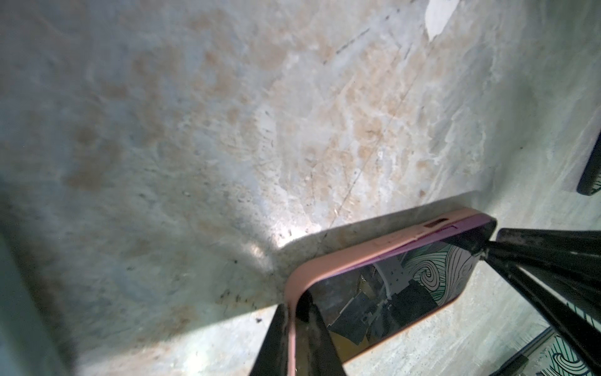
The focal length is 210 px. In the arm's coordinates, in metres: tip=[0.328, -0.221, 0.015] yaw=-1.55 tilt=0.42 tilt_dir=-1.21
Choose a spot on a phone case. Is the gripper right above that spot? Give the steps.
Phone case: pixel (325, 265)
Going straight down, the gripper lands at: (294, 315)
Offset right in the picture ≈ 0.015 m
Offset up in the picture ≈ 0.020 m
Picture right, in the arm's axes = (cos(yaw), sin(yaw)) = (cos(-1.55), sin(-1.55)) = (0.021, -1.000)
Picture up, in the arm's axes = (-sin(yaw), cos(yaw)) = (1.000, 0.021)
Move = offset right * picture right + offset up * picture up = 0.015 * (0.021, -1.000) + 0.020 * (1.000, 0.021) = (0.020, -0.015) m
Target = tip + move = (0.328, -0.221) + (0.020, -0.015) = (0.348, -0.236) m
Length of the move = sqrt(0.020^2 + (-0.015)^2) = 0.025 m
Lined up (within 0.02 m)? 0.025 >= 0.02, so no
